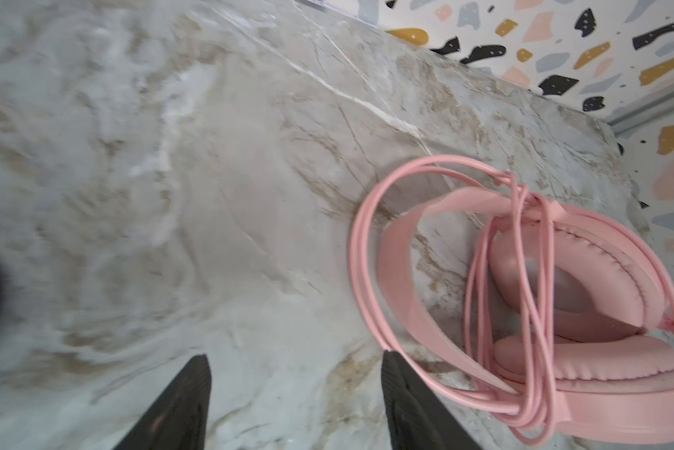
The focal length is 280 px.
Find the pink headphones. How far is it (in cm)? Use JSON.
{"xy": [594, 380], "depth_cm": 16.5}
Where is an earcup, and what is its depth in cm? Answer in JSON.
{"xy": [628, 362], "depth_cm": 16.1}
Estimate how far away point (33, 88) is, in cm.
18.2
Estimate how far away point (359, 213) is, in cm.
22.7
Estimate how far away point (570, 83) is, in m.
0.430
